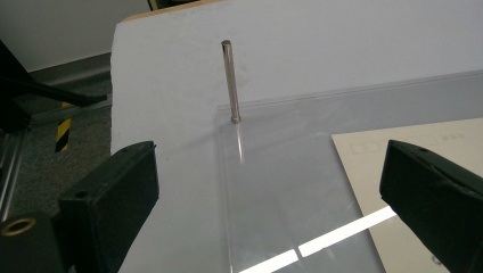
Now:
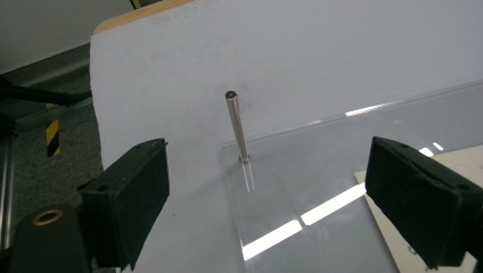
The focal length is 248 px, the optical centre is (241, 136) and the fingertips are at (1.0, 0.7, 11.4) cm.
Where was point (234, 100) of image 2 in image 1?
[227, 46]
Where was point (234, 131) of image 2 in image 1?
[228, 85]
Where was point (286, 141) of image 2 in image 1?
[276, 109]
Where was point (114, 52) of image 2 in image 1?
[134, 37]
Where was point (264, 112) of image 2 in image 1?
[260, 86]
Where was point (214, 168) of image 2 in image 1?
[208, 127]
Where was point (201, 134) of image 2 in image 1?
[200, 100]
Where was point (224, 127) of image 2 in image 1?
[223, 96]
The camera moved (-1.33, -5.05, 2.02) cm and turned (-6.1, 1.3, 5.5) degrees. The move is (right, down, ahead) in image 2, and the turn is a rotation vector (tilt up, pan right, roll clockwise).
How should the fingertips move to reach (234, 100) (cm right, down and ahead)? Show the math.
Match in image 1: (227, 46)
Lens distortion: small
Without the rotation = (227, 46) rotated by (6.1, -1.3, -5.5) degrees = (210, 17)
Disparity in y = 17 − 100 = -83 px
Pixels from centre = 17 − 136 = -119 px
Depth = (focal length × move down − pixels from centre × move ahead) ÷ disparity = (248 × (-5.05) − (-119) × 2.02) ÷ (-83) = (-1252.4 − (-240.38)) ÷ (-83) = -1012.02 ÷ (-83) = 12.2 cm
Right of the camera = (x − centre x) × depth ÷ focal length = (234 − 241) × 12.2 ÷ 248 = -0.3 cm
Down from the camera = (y − centre y) × depth ÷ focal length = (100 − 136) × 12.2 ÷ 248 = -1.8 cm
From the fingertips = (right, down, depth) − fingertips = (-0.3, -1.8, 12.2) − (1.0, 0.7, 11.4) = (-1.3, -2.5, 0.8) cm
Would closing now pinch that exact spot? no
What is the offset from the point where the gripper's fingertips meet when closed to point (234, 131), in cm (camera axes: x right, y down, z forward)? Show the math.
Match in image 1: (228, 85)
Lens distortion: small
Without the rotation = (228, 85) rotated by (6.1, -1.3, -5.5) degrees = (216, 59)
Disparity in y = 59 − 131 = -72 px
Pixels from centre = 59 − 136 = -77 px
Depth = (focal length × move down − pixels from centre × move ahead) ÷ disparity = (248 × (-5.05) − (-77) × 2.02) ÷ (-72) = (-1252.4 − (-155.54)) ÷ (-72) = -1096.86 ÷ (-72) = 15.2 cm
Right of the camera = (x − centre x) × depth ÷ focal length = (234 − 241) × 15.2 ÷ 248 = -0.4 cm
Down from the camera = (y − centre y) × depth ÷ focal length = (131 − 136) × 15.2 ÷ 248 = -0.3 cm
From the fingertips = (right, down, depth) − fingertips = (-0.4, -0.3, 15.2) − (1.0, 0.7, 11.4) = (-1.4, -1.0, 3.8) cm
Would closing now pinch that exact spot? no
